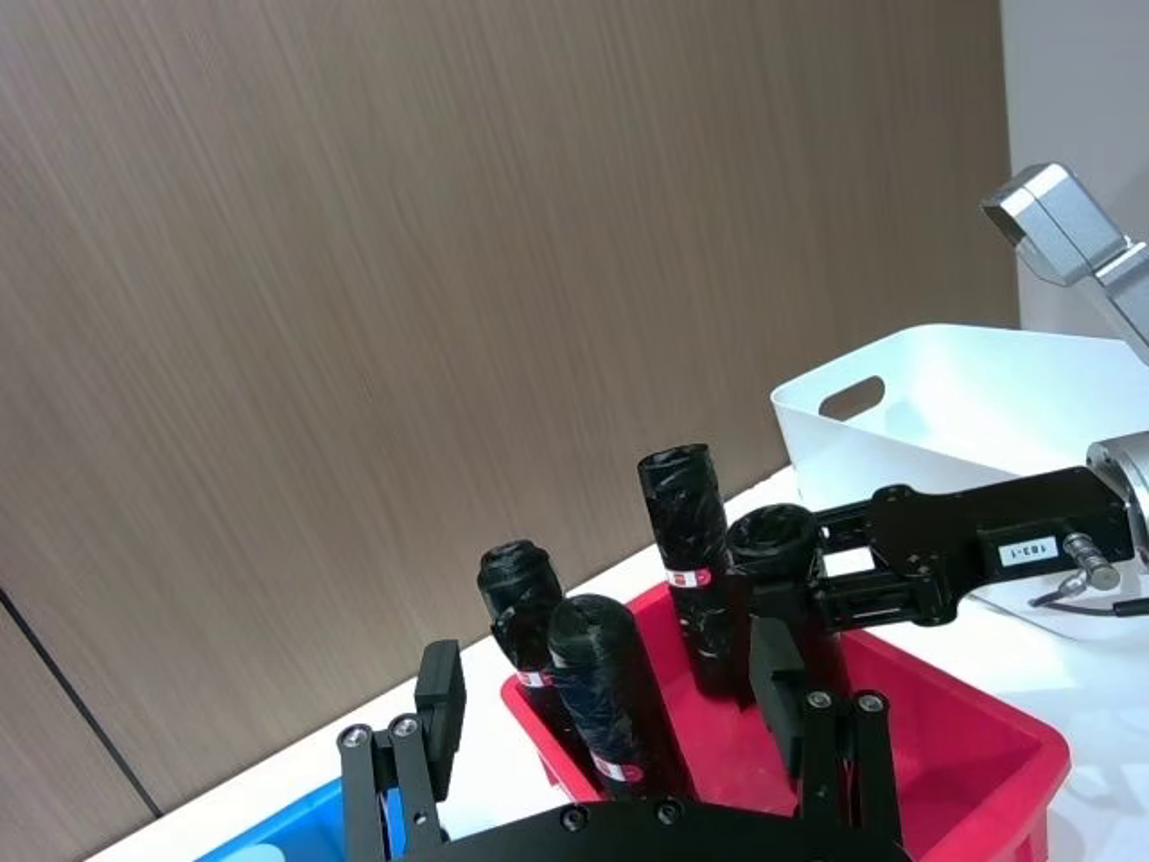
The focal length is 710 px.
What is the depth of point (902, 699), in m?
0.366
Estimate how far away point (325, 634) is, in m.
0.546
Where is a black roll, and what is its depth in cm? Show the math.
Location: (604, 677)
Edges: (574, 718), (658, 687)
Span in the image = sqrt((658 - 574)^2 + (718 - 687)^2) = 90 px
Actual span ≈ 4.0 cm
Distance = focal length * actual span / span in the image = 710 * 4.0 / 90 = 31.6 cm
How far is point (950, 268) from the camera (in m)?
0.788
